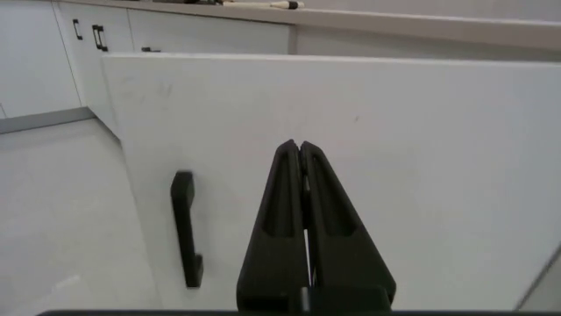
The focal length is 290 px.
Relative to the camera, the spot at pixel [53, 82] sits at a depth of 1649mm.
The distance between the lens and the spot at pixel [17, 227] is 1034mm.
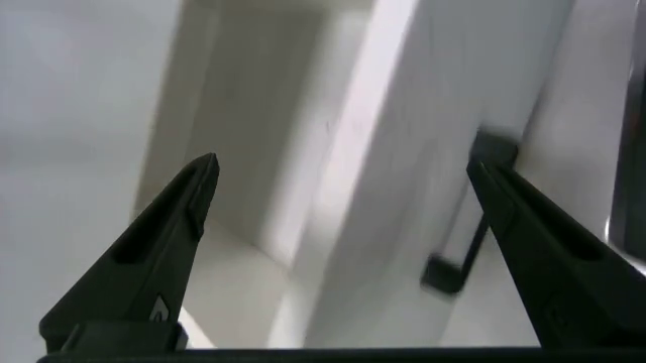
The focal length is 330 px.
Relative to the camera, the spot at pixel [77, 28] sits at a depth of 183mm.
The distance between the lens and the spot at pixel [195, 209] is 99mm.
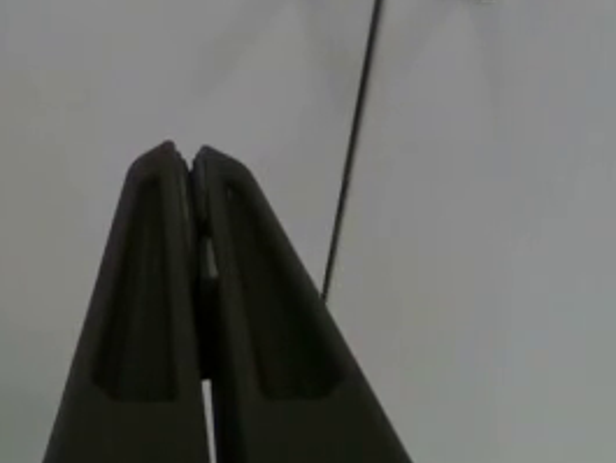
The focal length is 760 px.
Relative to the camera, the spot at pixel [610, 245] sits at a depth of 489mm.
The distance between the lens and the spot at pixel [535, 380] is 568mm.
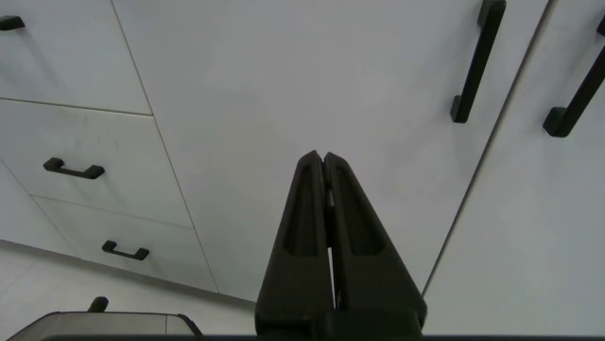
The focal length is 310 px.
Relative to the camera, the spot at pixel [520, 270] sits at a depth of 404mm.
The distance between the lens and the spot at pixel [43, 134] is 466mm.
